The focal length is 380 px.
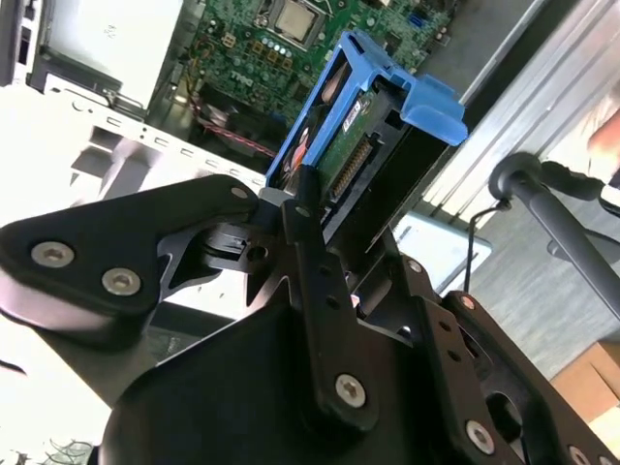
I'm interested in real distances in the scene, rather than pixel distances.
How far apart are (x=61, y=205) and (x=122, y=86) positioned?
31.3 cm

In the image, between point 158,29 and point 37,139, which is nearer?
point 158,29

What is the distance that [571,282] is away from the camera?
208.3 cm

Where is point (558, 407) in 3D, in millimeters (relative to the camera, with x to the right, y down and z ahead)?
(60, 42, 91)

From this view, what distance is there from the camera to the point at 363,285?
134mm

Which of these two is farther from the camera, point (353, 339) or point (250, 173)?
point (250, 173)

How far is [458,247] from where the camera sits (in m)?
0.627

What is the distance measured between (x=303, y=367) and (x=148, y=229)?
44 millimetres

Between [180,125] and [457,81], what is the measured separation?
0.860 ft

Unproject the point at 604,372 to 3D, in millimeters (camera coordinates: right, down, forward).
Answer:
(1834, 880, 2353)

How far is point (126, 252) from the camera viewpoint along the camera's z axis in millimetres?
75

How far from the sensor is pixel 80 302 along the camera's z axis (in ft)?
0.206

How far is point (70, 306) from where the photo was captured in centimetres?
6.2

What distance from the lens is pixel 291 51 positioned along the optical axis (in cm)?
42.9

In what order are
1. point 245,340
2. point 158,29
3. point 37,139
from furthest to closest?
point 37,139 → point 158,29 → point 245,340

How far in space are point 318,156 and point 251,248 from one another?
59 mm

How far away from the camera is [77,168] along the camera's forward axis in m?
0.458

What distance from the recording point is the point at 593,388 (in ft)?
8.065

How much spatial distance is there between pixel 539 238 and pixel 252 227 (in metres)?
2.084

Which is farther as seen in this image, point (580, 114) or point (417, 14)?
point (580, 114)

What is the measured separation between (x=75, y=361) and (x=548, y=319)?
106.22 inches

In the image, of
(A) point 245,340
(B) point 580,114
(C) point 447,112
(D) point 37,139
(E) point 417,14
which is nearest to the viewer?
(A) point 245,340

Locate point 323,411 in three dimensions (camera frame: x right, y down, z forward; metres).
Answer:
(0.002, 0.029, 0.062)
